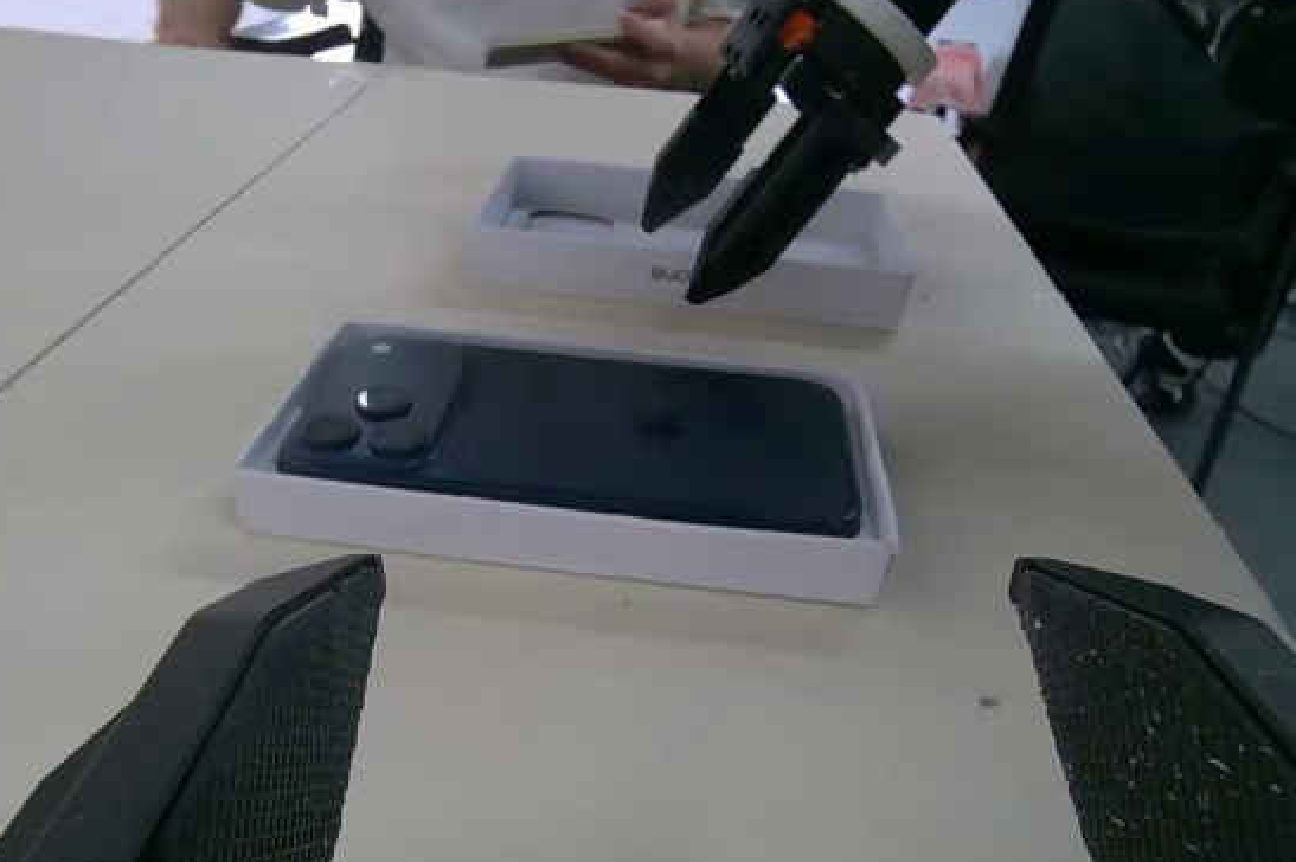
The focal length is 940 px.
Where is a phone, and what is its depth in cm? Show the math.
Pixel: (437, 415)
Opposite edges: (299, 401), (855, 463)
Size in the image = sqrt((855 - 299)^2 + (463 - 401)^2) = 559 px
Physical size: about 15.6 cm
Distance = focal length * physical size / size in the image = 940 * 15.6 / 559 = 26.2 cm
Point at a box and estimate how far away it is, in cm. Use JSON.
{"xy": [837, 569], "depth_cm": 23.6}
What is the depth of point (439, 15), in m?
0.897
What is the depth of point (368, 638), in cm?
10.0
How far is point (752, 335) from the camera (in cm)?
37.6
